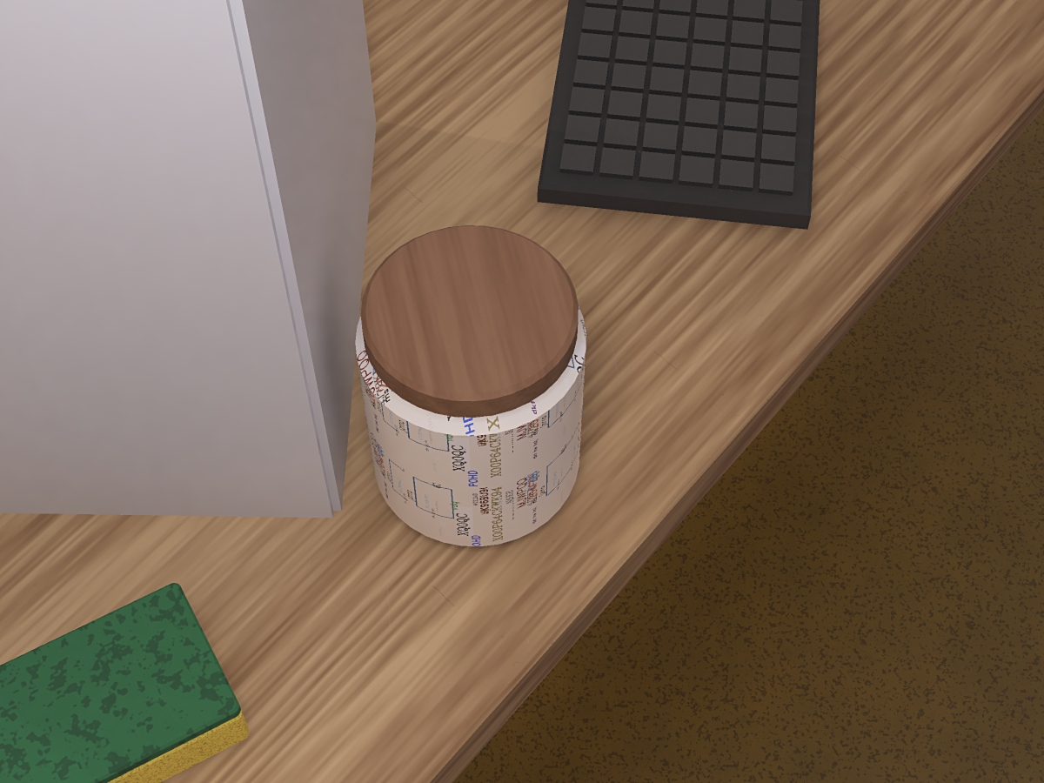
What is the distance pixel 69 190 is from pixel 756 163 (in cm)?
37.2

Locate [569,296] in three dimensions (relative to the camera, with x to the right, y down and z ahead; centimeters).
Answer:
(1.8, -3.6, 59.8)

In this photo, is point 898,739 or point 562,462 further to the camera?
point 898,739

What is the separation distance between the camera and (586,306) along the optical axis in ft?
2.414

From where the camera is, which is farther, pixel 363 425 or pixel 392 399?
pixel 363 425

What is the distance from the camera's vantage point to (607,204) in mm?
762

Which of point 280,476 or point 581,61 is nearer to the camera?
point 280,476

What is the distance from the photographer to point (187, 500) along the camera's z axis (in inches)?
26.15

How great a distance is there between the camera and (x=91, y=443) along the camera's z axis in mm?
627

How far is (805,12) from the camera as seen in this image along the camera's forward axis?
0.822 m

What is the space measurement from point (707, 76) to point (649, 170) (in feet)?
0.226

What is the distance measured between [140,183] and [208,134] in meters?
0.034

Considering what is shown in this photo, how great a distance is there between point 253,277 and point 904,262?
0.369 m

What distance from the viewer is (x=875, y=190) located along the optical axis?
0.774 metres

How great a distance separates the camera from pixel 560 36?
832mm

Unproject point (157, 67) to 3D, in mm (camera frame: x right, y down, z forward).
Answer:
(-104, -92, 453)

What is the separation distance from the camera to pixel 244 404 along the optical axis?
0.601 m
